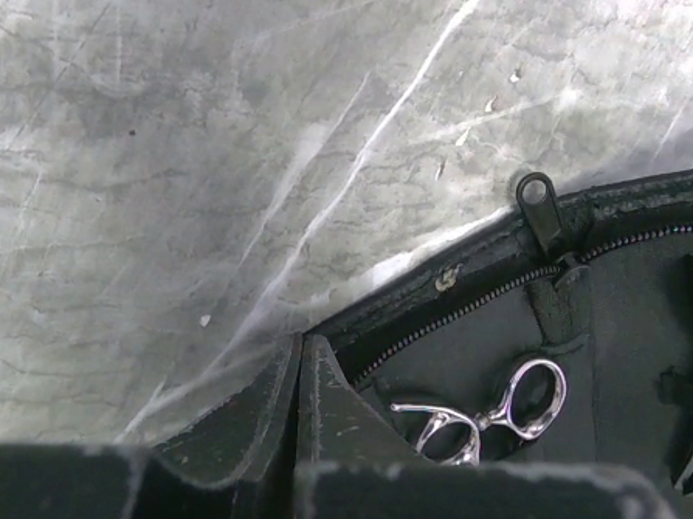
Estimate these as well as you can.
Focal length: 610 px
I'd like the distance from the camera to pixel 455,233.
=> 0.163 m.
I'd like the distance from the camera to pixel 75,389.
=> 0.132 m.
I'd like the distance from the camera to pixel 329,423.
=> 0.088 m.
